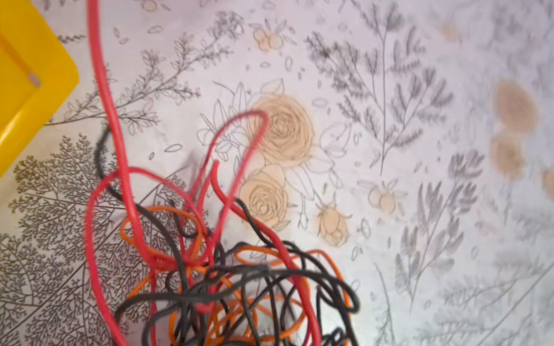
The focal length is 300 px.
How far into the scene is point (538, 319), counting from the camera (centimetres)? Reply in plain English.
About 20 cm.
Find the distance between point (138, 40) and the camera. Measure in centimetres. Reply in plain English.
Estimated at 15 cm.
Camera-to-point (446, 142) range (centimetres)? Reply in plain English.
I'd estimate 22 cm.
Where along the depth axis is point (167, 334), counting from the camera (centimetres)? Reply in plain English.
Point (167, 334) sits about 11 cm away.
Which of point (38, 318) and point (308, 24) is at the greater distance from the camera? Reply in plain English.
It would be point (308, 24).
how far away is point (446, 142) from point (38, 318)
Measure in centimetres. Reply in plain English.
About 24 cm.
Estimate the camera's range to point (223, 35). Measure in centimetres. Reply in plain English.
Close to 18 cm.
